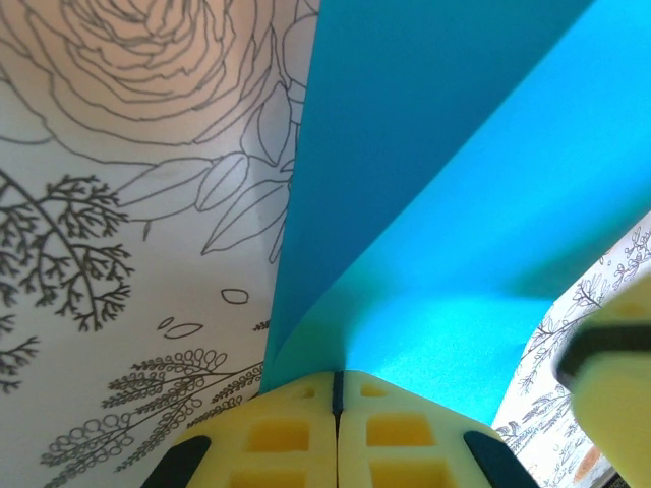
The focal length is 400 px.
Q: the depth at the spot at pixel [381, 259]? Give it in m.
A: about 0.085 m
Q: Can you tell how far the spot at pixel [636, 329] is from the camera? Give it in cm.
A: about 7.9 cm
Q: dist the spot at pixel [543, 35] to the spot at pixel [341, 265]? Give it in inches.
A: about 2.6 in
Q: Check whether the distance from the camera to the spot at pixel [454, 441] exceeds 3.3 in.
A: no
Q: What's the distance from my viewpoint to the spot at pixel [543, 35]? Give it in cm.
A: about 8.4 cm
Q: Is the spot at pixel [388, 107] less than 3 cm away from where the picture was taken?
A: no
